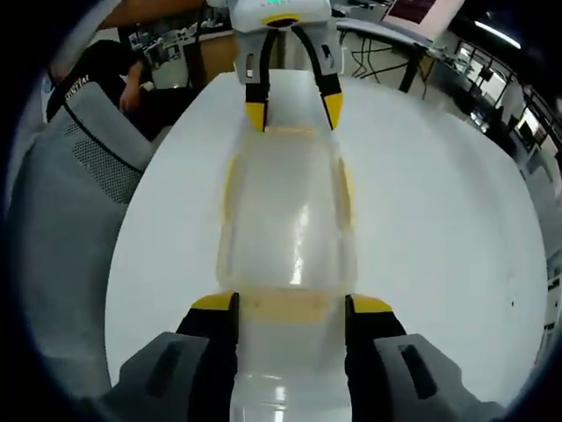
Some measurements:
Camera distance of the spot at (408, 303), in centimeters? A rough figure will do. 13 cm.
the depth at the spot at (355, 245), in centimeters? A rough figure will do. 15 cm.
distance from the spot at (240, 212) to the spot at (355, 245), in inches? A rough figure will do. 4 in.
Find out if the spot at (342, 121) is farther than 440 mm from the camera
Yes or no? No.
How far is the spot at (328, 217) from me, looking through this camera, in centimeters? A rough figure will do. 17 cm.
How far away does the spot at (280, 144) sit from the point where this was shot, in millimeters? 207 mm.
